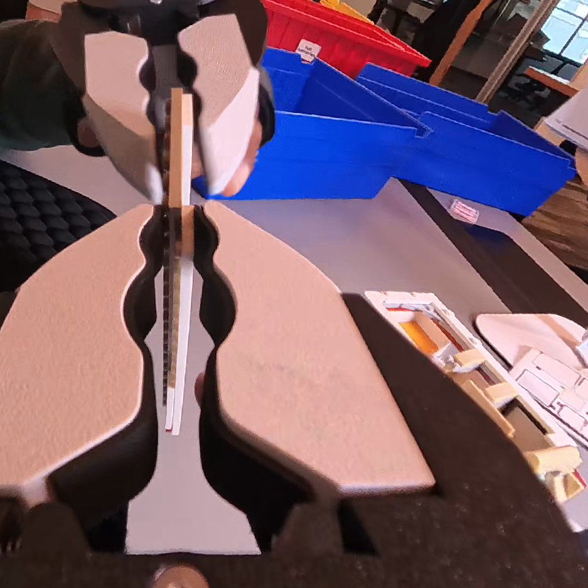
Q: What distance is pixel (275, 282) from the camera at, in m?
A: Depth: 0.101 m.
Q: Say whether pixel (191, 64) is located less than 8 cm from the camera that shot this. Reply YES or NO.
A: NO
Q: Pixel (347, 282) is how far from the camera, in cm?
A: It's 47.2 cm away.
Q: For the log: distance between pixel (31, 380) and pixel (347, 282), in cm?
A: The distance is about 40.9 cm.
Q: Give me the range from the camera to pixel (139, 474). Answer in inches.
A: Somewhere near 2.9 in.
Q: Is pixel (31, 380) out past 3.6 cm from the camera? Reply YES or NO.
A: YES
